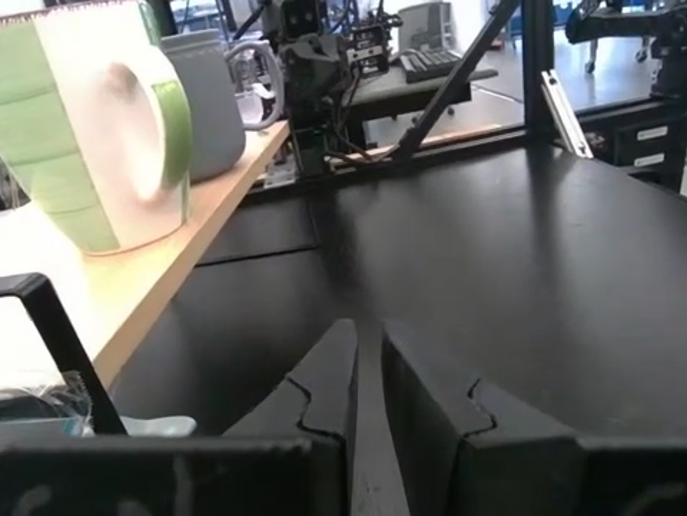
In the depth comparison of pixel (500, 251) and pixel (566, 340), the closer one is pixel (566, 340).
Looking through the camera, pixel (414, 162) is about 73.9 cm away.
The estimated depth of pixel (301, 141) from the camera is 70.8 cm.
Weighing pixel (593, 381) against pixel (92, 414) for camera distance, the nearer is pixel (92, 414).
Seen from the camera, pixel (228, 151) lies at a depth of 32.1 cm.
